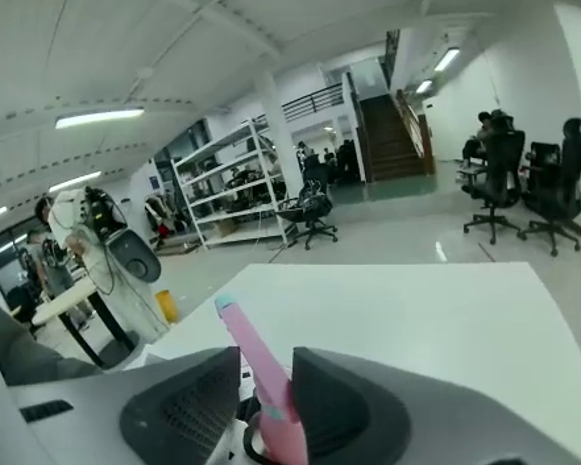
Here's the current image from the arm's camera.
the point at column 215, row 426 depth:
7cm
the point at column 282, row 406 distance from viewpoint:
9cm
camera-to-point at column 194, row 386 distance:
6cm
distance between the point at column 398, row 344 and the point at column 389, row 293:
14cm
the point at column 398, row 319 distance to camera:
34cm
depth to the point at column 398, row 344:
29cm
